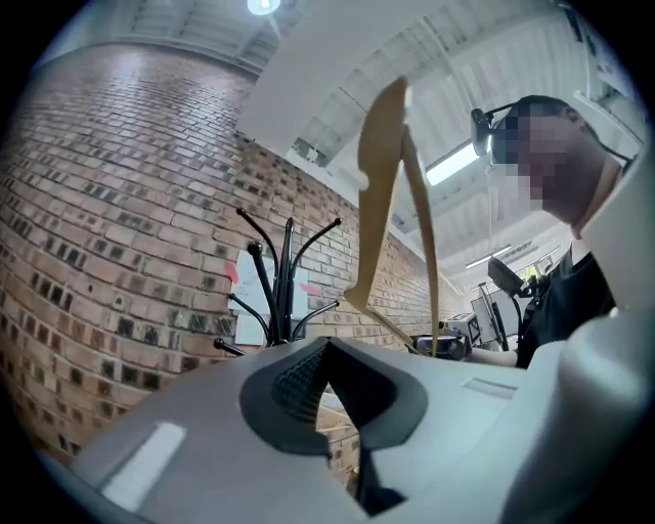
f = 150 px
How far is the spot at pixel (334,180) located from the rack @ (285,275)? Answer in cm. Reply in plain English.
Measured point to point, the spot at pixel (334,180) and the rack @ (285,275) are 120.2 centimetres apart.
Of the spot at pixel (354,276) and the rack @ (285,275), which has the smaller depth? Reply in plain English.
The nearer to the camera, of the spot at pixel (354,276) and the rack @ (285,275), is the rack @ (285,275).
Where along the depth axis is the spot at pixel (276,164), counting from the camera? Answer in cm. Reply in plain English.
In camera coordinates, the spot at pixel (276,164) has a depth of 86.5 centimetres.
how far the spot at pixel (276,164) from the spot at pixel (469,257)
Answer in cm. Reply in plain English.
The 3D distance between the spot at pixel (276,164) and the spot at pixel (469,257) comes to 480.1 centimetres.
What distance is the spot at pixel (361,358) from the camera at? Answer in cm. Reply in plain English.
The camera sees the spot at pixel (361,358) at a depth of 7.6 centimetres.
Along the viewing direction, how far away is the spot at pixel (469,257)? Answer in cm. Reply in plain English.
The distance from the camera to the spot at pixel (469,257) is 326.7 centimetres.
From where this photo was taken, how far away is the spot at pixel (334,180)? Answer in cm. Reply in plain English.
The depth of the spot at pixel (334,180) is 129.4 centimetres.
How far away does the spot at pixel (346,276) sit from the point where this was shot? Answer in cm. Reply in plain English.
The camera's distance to the spot at pixel (346,276) comes out to 85.3 centimetres.
